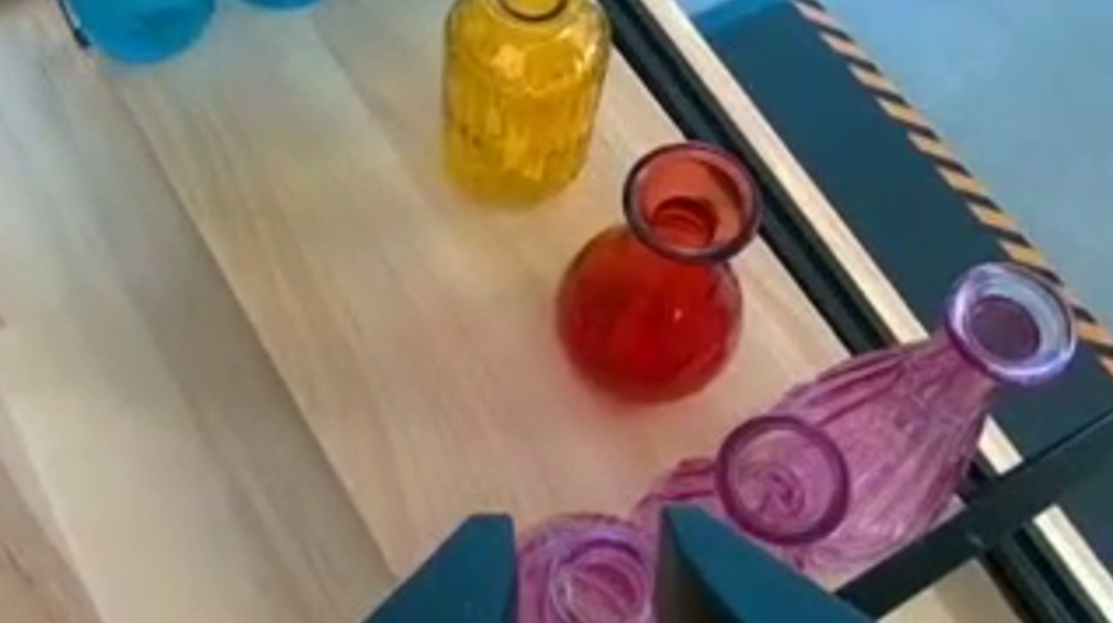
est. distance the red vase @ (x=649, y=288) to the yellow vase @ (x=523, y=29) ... 10 cm
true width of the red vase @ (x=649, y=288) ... 6 cm
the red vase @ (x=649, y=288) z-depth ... 38 cm
